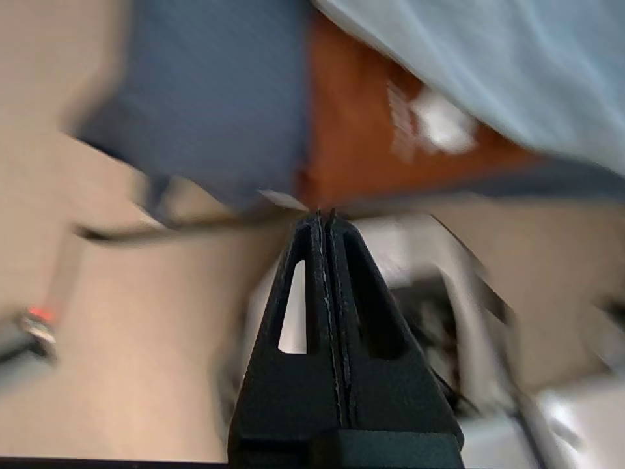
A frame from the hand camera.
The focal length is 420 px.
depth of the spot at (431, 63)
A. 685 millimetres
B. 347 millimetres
B

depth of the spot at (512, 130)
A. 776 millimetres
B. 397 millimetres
B

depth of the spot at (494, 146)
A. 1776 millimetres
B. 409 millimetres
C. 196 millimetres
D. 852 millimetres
B

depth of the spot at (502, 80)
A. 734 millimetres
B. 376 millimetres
B

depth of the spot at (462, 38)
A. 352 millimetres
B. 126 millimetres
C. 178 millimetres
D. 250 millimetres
A

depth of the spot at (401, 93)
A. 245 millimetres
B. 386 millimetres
B

